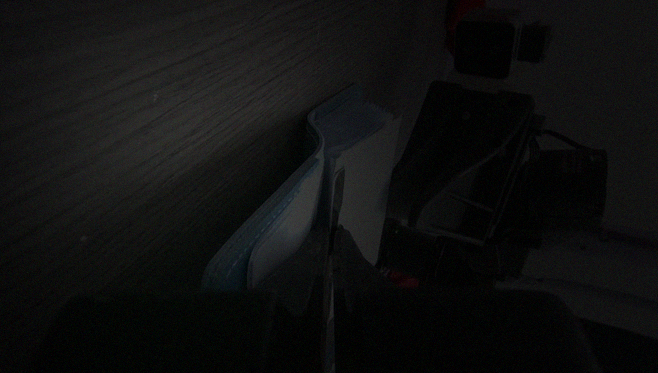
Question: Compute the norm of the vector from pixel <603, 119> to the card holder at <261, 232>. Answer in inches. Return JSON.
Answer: {"estimate_in": 28.1}

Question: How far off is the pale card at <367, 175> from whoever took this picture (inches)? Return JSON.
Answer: {"estimate_in": 6.5}

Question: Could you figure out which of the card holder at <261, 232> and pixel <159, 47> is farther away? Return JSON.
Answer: {"estimate": "card holder at <261, 232>"}

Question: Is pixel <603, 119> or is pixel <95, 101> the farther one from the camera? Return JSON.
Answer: {"estimate": "pixel <603, 119>"}

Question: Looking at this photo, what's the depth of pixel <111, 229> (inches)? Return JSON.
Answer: {"estimate_in": 3.0}

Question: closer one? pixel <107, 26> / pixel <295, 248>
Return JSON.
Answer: {"estimate": "pixel <107, 26>"}

